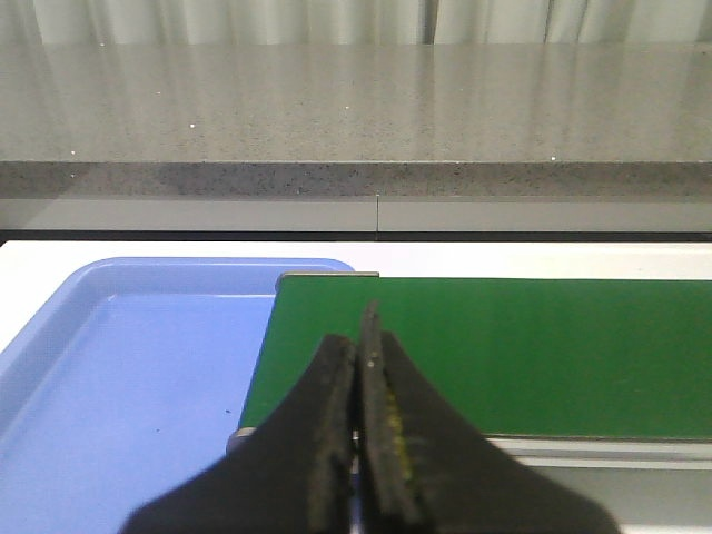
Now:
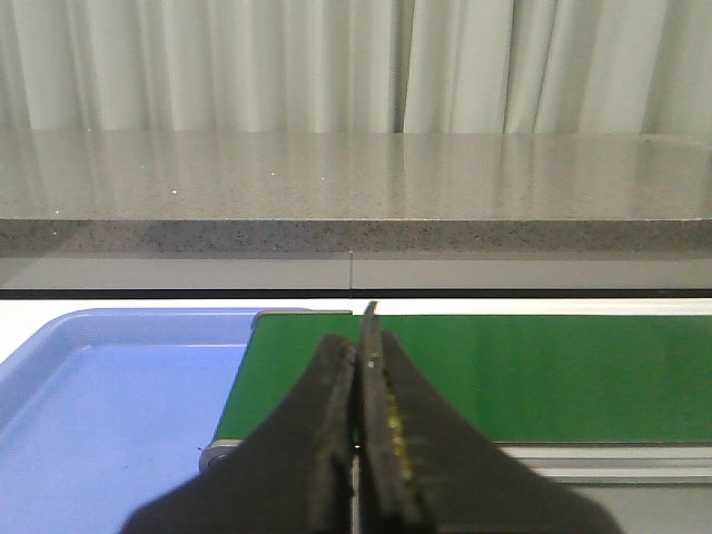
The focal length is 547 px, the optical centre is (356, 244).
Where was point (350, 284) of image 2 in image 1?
[377, 226]
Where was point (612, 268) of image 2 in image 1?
[656, 213]
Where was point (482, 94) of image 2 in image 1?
out of view
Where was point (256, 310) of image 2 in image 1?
[281, 264]
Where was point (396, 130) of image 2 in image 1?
[427, 40]
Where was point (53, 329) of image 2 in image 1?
[79, 281]
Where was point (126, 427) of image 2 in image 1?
[156, 386]
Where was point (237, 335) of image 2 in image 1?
[265, 285]
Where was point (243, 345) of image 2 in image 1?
[270, 299]
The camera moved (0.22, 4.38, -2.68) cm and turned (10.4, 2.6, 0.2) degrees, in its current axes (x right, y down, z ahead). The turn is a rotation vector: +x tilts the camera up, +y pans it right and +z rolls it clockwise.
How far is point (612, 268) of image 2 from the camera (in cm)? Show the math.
Same point in image 1: (656, 213)
Lens distortion: small
Without the rotation = (656, 213) rotated by (-10.4, -2.6, -0.2) degrees = (626, 311)
Disparity in y = 311 - 268 = 43 px
Pixels from centre = 311 - 244 = 67 px
Depth = (focal length × move down - pixels from centre × move ahead) / disparity = (547 × 4.38 - 67 × (-2.68)) / 43 = (2395.86 - (-179.56)) / 43 = 2575.42 / 43 = 59.9 cm
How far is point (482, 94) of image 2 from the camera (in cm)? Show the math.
Same point in image 1: out of view, so can't triangulate
Depth by eye ≈ 103.7 cm
